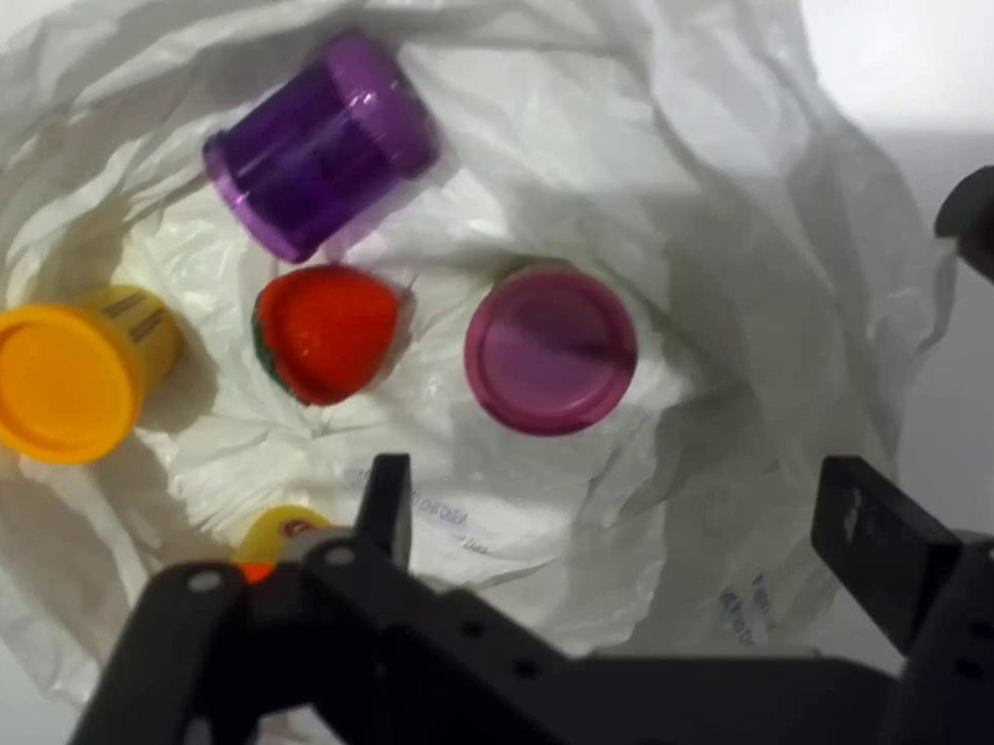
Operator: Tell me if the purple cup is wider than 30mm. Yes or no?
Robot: yes
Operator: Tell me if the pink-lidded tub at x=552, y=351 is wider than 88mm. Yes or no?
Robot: no
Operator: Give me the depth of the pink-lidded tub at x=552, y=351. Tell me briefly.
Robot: 226mm from the camera.
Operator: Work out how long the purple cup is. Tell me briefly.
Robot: Approximately 63mm.
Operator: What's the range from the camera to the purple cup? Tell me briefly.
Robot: 217mm, roughly.
